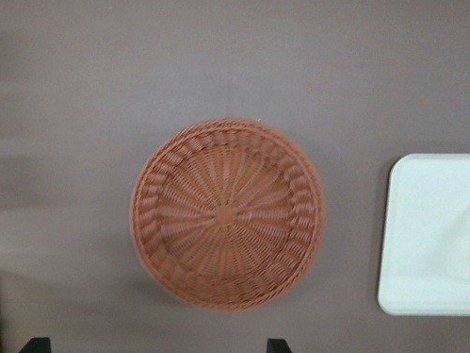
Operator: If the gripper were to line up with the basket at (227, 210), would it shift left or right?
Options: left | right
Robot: right
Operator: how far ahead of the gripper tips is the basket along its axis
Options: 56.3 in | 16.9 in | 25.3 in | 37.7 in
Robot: 16.9 in
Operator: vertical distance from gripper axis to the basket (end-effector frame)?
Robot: Up: 0.3 in
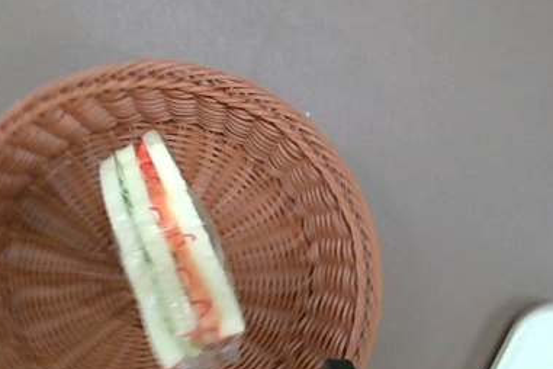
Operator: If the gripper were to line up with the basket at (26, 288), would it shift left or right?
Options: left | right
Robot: left
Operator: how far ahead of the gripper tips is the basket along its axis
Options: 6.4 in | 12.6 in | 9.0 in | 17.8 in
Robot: 9.0 in
